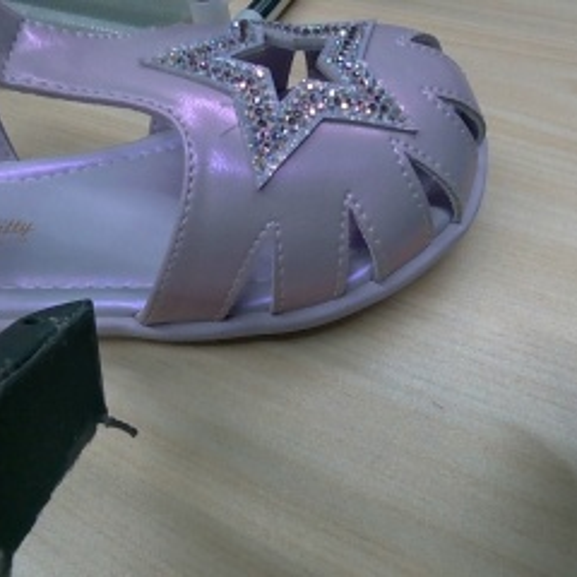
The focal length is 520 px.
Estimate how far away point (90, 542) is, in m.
0.102
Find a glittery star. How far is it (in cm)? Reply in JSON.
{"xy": [342, 94], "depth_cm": 10.1}
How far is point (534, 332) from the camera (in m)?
0.120
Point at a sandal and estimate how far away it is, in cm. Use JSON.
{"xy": [236, 227], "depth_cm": 9.7}
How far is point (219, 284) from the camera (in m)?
0.104
